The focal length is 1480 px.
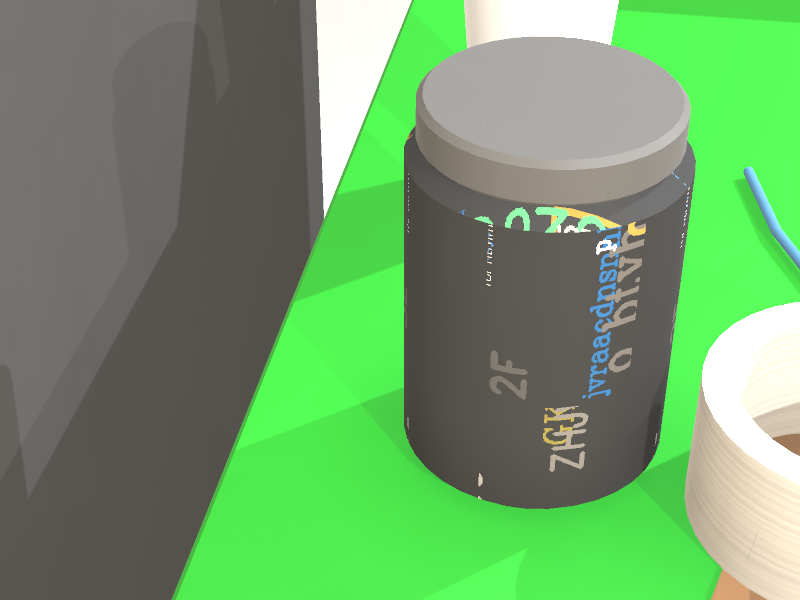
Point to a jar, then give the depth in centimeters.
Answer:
[542, 267], 41.4 centimeters

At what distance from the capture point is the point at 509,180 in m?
0.404

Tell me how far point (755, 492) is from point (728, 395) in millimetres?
33

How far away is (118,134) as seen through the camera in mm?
710

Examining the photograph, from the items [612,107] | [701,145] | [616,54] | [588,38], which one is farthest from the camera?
[701,145]

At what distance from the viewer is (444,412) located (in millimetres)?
461

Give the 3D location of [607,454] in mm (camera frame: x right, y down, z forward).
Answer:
(65, 48, 461)

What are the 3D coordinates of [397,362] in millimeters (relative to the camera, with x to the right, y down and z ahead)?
(-1, 23, 538)

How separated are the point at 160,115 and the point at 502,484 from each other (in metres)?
0.377

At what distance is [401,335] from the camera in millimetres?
551

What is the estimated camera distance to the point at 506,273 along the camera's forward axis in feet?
1.371

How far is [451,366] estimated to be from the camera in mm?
448

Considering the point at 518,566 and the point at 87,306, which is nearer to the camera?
the point at 518,566

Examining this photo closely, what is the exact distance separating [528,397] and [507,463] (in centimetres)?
2.8

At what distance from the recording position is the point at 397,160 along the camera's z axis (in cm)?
65.5

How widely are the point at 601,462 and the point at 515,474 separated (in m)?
0.027

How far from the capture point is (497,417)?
1.474ft

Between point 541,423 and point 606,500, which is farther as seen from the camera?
point 606,500
